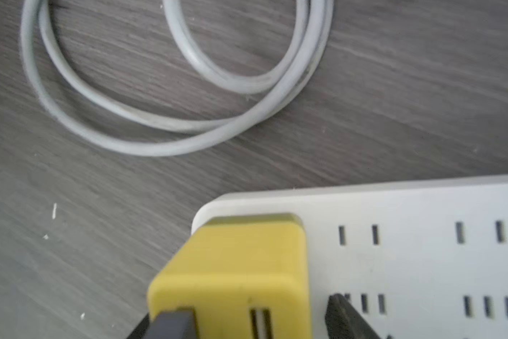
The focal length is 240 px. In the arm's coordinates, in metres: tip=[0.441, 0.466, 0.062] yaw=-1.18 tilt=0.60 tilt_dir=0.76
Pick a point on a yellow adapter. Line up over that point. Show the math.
Yellow adapter: at (236, 273)
Going straight down, the gripper lands at: (273, 275)
Error right in the picture ≈ 0.002 m
Error up in the picture ≈ 0.022 m
Picture right, in the arm's axes = (cos(yaw), sin(yaw)) = (cos(-1.18), sin(-1.18)) = (0.381, -0.925)
Picture up, in the arm's axes = (-sin(yaw), cos(yaw)) = (0.925, 0.381)
Move = error right × picture right + error up × picture up = 0.002 × (0.381, -0.925) + 0.022 × (0.925, 0.381) = (0.021, 0.007) m
Target = tip + move = (0.441, 0.466) + (0.021, 0.007) = (0.462, 0.473) m
Distance to move = √(0.021² + 0.007²) = 0.022 m
Lined up already (within 0.02 m)? 0.022 ≥ 0.02, so no
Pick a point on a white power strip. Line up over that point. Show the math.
White power strip: at (472, 266)
Going straight down, the gripper lands at: (273, 275)
Error right in the picture ≈ 0.077 m
Error up in the picture ≈ 0.017 m
Picture right, in the arm's axes = (cos(yaw), sin(yaw)) = (cos(-1.18), sin(-1.18)) = (0.381, -0.925)
Picture up, in the arm's axes = (-sin(yaw), cos(yaw)) = (0.925, 0.381)
Move = error right × picture right + error up × picture up = 0.077 × (0.381, -0.925) + 0.017 × (0.925, 0.381) = (0.045, -0.065) m
Target = tip + move = (0.441, 0.466) + (0.045, -0.065) = (0.486, 0.401) m
Distance to move = √(0.045² + (-0.065)²) = 0.079 m
Lined up already (within 0.02 m)? 0.079 ≥ 0.02, so no
